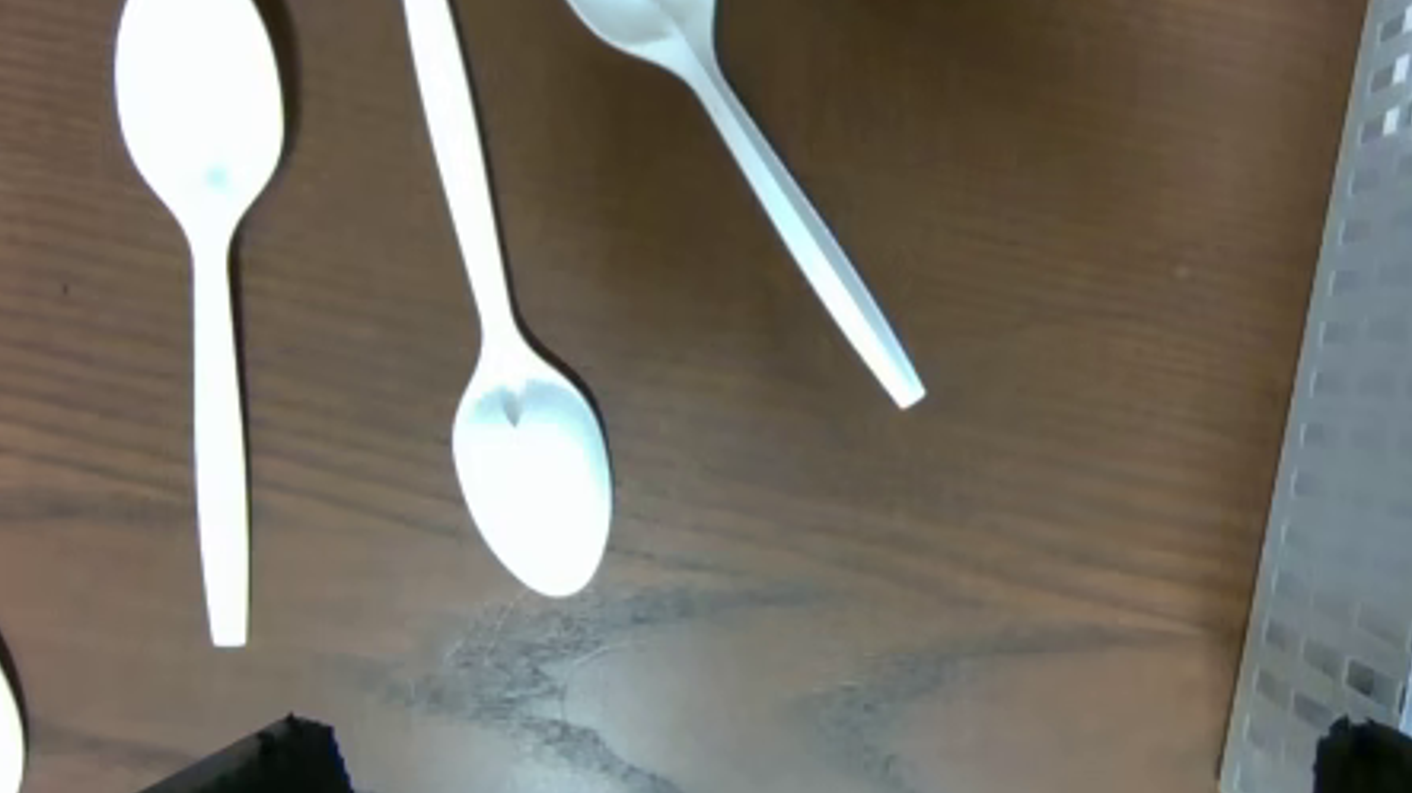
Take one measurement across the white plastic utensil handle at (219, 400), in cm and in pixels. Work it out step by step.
Actual size ~ 10.1 cm
Edges: (216, 240), (224, 645)
Apparent size = sqrt((224 - 216)**2 + (645 - 240)**2) = 405 px
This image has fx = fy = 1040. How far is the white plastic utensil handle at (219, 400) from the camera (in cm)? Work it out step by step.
Depth = focal length * actual size / apparent size = 1040 * 10.1 / 405 = 25.9 cm
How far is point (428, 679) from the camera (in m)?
0.265
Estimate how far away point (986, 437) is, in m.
0.278
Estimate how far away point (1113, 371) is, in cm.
28.2
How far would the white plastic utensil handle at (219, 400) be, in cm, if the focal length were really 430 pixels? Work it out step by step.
Depth = focal length * actual size / apparent size = 430 * 10.1 / 405 = 10.7 cm
